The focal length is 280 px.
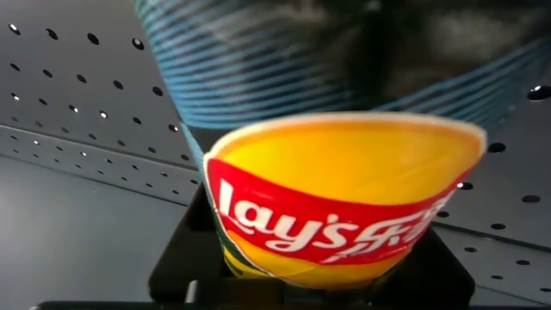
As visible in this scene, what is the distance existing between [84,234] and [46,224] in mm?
42

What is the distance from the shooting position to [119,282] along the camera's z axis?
20.8 cm

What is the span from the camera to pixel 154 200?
25.0cm

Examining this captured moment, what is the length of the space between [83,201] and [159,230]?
8.3cm

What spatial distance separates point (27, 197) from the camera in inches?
10.22

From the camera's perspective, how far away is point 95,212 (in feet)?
0.805

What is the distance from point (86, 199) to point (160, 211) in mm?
74

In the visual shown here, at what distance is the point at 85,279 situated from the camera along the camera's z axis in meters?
0.213

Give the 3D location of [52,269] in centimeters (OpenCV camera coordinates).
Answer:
(-18.0, 9.2, 22.1)

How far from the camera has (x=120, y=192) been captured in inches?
10.02

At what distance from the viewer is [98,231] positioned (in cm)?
23.6

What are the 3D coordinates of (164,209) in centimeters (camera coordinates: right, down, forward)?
(-9.7, 4.8, 24.4)

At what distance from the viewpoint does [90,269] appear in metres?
0.217

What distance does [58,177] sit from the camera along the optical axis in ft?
0.873

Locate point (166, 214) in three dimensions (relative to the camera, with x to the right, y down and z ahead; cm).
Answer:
(-9.4, 5.2, 24.1)
